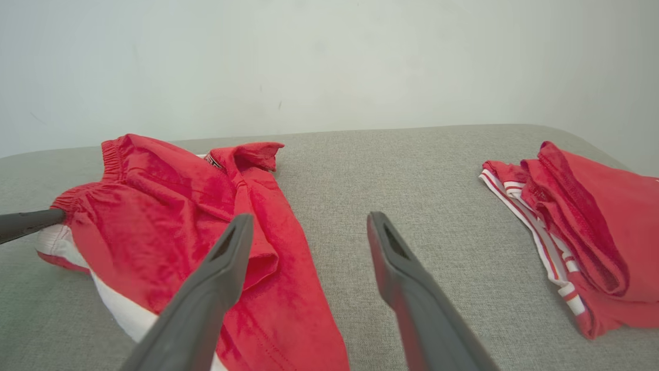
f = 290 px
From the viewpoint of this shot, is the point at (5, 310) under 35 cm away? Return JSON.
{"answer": true}

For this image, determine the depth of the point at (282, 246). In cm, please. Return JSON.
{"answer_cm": 21.2}

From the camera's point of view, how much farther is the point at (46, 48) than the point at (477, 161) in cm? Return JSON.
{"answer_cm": 21.5}

